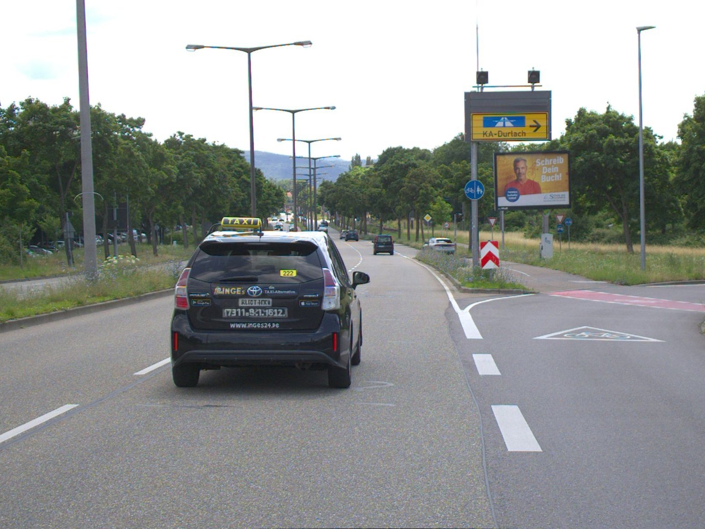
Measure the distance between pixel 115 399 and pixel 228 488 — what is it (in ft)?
16.0

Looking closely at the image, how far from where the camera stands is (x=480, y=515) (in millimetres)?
8205

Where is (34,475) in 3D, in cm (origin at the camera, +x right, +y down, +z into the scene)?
(-193, 127, 921)

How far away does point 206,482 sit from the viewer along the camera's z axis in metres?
9.08

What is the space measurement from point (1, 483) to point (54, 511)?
3.35 feet

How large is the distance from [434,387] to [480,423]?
2.94 m

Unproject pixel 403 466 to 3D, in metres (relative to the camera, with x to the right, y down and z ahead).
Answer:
(0.33, 1.31, 9.82)

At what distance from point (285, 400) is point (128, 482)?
4.71 metres

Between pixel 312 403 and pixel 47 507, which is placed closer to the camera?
pixel 47 507

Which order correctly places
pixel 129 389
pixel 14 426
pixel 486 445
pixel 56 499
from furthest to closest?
1. pixel 129 389
2. pixel 14 426
3. pixel 486 445
4. pixel 56 499

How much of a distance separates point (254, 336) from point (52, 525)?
19.2 feet

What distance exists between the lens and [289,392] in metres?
14.2

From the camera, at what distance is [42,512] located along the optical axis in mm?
8112

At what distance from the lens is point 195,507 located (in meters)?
8.27

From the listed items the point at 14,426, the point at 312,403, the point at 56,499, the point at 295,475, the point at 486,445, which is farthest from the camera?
the point at 312,403

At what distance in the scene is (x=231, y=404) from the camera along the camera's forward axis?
1330 centimetres

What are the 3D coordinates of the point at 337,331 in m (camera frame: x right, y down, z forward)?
(-0.13, 0.60, 13.54)

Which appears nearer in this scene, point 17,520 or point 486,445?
point 17,520

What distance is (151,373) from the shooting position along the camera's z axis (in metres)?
16.0

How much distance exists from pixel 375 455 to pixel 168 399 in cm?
379

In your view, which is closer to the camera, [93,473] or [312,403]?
[93,473]

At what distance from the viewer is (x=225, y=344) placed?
44.4ft

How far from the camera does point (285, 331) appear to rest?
44.5 ft
